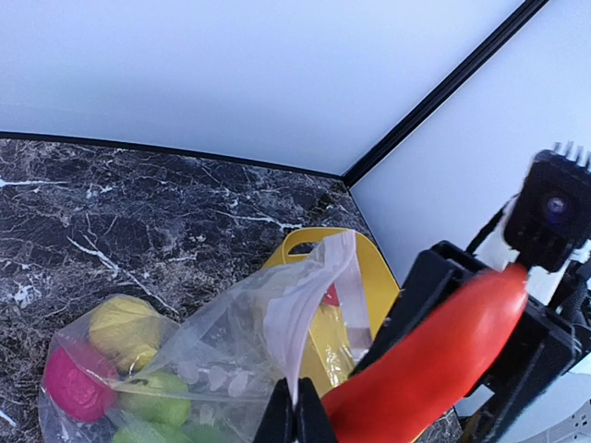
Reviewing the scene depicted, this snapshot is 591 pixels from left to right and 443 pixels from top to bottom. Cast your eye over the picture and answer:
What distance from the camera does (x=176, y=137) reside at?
1.754 feet

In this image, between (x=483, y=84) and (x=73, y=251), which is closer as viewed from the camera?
(x=73, y=251)

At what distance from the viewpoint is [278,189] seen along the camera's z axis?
63.8cm

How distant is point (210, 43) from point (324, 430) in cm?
47.7

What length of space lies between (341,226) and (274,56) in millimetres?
389

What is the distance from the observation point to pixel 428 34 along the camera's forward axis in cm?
51.8

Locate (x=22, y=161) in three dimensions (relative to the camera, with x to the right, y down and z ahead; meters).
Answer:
(-0.370, -0.085, 0.329)

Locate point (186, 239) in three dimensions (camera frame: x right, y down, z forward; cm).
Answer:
(-14.4, 2.4, 44.0)

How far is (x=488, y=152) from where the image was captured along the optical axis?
609mm

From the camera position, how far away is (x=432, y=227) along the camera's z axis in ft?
2.340

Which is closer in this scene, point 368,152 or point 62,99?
point 62,99

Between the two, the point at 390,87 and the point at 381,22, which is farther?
the point at 390,87

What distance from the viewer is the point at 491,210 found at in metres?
0.605

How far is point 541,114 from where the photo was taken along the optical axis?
20.00 inches

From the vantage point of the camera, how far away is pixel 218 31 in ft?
1.287

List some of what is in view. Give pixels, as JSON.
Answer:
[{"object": "zipper", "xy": [314, 304]}]

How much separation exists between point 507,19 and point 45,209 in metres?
0.973

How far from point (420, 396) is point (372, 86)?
2.124 feet
